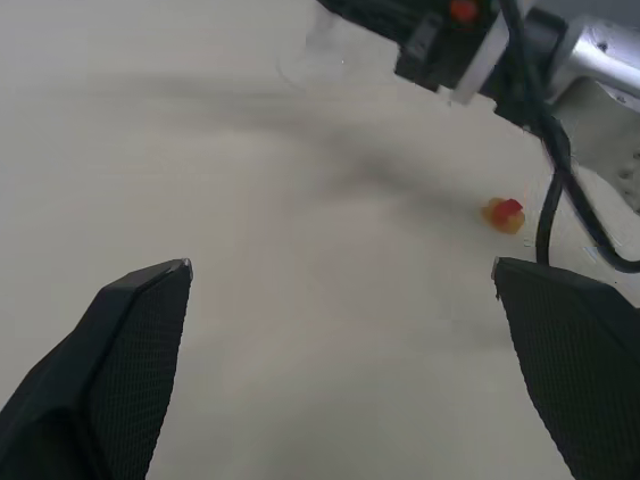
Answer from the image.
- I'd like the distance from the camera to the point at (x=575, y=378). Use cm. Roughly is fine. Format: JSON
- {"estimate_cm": 7}
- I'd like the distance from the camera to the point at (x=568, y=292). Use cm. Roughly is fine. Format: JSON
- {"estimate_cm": 8}
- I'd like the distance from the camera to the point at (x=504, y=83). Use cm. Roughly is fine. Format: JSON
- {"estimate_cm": 23}
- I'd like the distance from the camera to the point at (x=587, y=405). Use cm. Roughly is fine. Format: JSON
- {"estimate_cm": 7}
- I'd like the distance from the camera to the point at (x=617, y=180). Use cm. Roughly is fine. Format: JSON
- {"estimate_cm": 25}
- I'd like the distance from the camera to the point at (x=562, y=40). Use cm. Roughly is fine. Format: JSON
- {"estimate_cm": 23}
